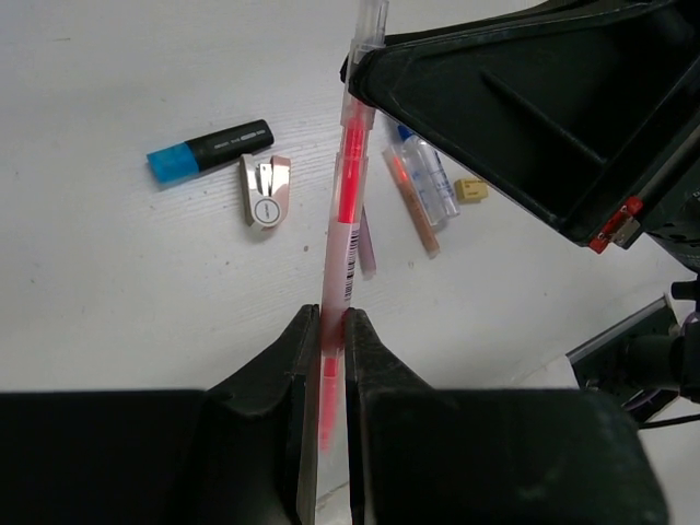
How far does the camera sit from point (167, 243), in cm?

34.4

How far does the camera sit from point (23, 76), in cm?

31.9

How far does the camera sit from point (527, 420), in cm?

3.3

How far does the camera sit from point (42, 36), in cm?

32.7

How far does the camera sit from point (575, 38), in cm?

12.1

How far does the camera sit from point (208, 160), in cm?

35.0

